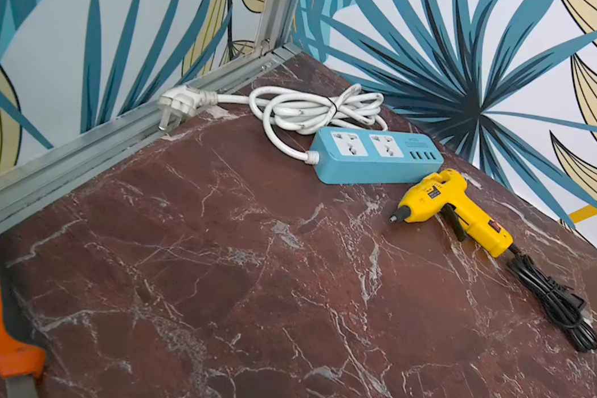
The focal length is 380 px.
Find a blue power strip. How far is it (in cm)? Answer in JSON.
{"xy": [359, 155], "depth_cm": 39.6}
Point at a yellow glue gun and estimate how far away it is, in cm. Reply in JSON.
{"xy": [438, 195], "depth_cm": 41.4}
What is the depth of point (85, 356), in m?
0.221
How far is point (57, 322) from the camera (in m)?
0.225
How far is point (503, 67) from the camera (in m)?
0.501
